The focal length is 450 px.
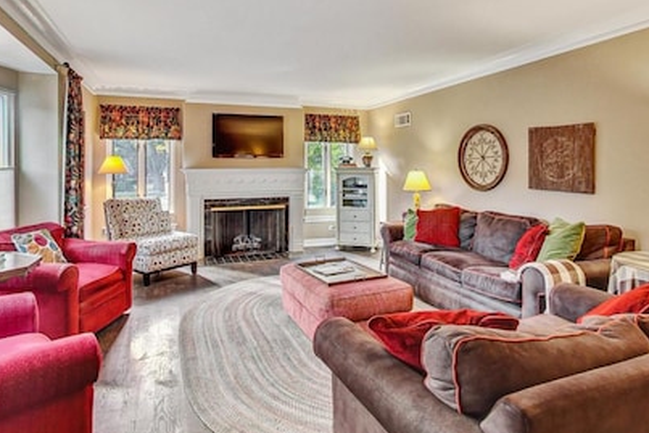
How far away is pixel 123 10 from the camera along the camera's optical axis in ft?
11.0

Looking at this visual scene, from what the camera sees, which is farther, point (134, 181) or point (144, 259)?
point (134, 181)

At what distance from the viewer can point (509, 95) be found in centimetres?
472

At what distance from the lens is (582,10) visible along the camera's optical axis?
3.40m

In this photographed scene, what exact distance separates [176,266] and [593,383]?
476cm

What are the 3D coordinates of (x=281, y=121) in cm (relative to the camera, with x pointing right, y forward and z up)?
(-68, 709, 146)

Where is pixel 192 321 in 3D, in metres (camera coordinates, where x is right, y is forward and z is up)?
(-1.13, 3.81, -0.90)

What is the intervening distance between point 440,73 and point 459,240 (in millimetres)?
1987

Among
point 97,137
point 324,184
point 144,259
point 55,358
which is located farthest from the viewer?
point 324,184

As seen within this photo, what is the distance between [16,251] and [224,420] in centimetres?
200

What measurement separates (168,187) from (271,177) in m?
1.52

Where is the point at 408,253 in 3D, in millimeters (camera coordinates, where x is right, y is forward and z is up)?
(888, 4843, -401)

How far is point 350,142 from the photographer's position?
7719mm

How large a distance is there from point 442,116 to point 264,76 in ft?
7.45

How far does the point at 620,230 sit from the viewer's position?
355 centimetres

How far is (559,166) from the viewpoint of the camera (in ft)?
13.6

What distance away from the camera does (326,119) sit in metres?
7.52

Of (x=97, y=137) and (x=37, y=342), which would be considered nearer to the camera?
(x=37, y=342)

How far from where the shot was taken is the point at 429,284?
174 inches

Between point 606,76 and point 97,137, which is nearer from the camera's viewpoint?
point 606,76

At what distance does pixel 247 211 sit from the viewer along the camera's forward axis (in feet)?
22.6

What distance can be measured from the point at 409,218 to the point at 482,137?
46.7 inches

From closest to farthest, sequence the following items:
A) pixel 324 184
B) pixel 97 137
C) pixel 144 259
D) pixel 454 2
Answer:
1. pixel 454 2
2. pixel 144 259
3. pixel 97 137
4. pixel 324 184
